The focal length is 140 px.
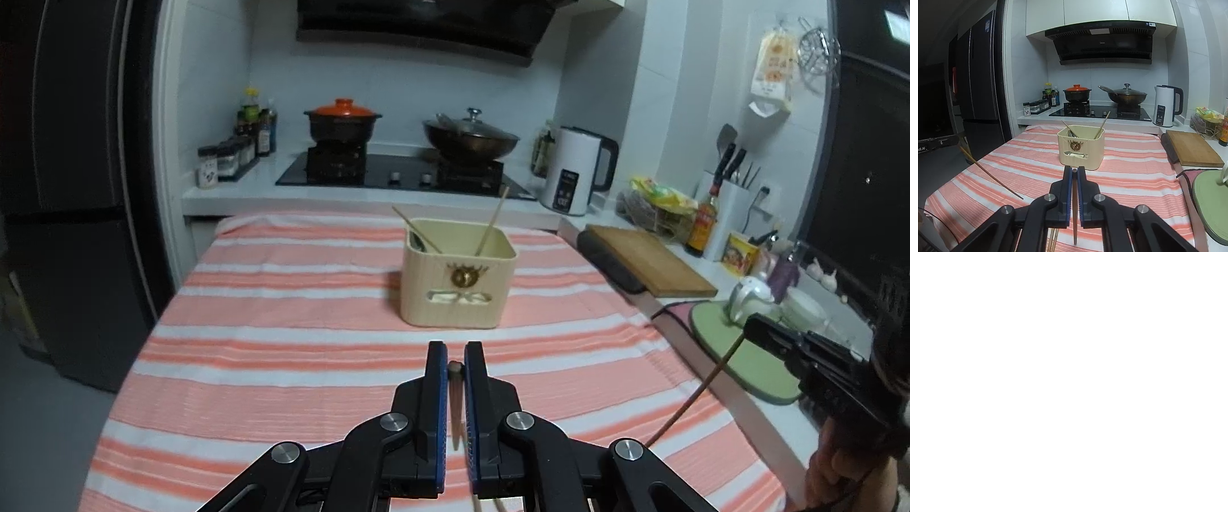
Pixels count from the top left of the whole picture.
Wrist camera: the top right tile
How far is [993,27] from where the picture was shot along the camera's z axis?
32.31 inches

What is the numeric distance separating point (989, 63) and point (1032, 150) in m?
0.88

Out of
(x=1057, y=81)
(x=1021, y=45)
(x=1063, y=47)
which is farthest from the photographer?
(x=1057, y=81)

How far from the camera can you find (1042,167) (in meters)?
0.53

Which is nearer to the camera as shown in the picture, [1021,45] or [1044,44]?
[1021,45]

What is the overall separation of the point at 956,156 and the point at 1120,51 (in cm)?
316.8

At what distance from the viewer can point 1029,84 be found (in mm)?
1192

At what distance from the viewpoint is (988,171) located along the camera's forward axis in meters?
0.49

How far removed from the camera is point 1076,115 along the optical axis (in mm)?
1040

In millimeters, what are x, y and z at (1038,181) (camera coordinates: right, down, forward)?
(-118, 192, 445)

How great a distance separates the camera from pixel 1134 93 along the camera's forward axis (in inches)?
36.30

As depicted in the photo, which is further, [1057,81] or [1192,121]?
[1057,81]

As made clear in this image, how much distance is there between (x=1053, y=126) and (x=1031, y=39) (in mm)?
894

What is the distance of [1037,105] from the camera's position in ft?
3.85

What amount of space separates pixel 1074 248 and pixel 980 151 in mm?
1615

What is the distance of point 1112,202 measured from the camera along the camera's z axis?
0.07 metres

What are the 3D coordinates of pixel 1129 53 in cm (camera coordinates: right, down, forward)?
(49.9, -65.0, 106.0)
